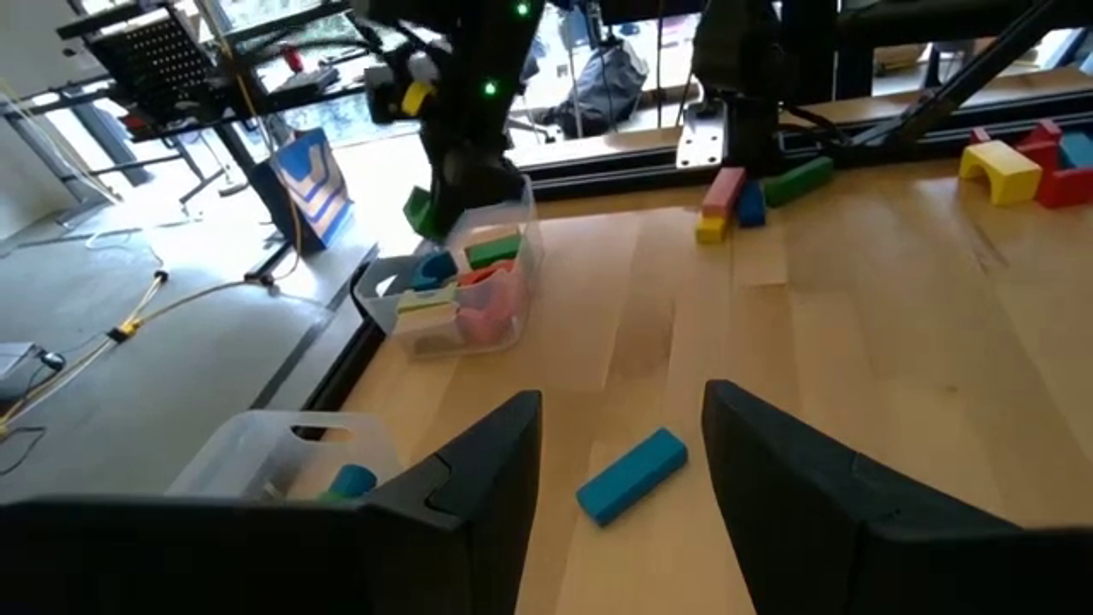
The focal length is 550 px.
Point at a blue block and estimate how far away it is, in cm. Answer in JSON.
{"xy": [654, 460], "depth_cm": 35.7}
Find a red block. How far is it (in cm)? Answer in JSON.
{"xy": [723, 193], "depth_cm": 55.3}
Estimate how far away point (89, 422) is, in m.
2.128
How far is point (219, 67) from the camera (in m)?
1.929
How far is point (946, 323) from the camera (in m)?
0.396
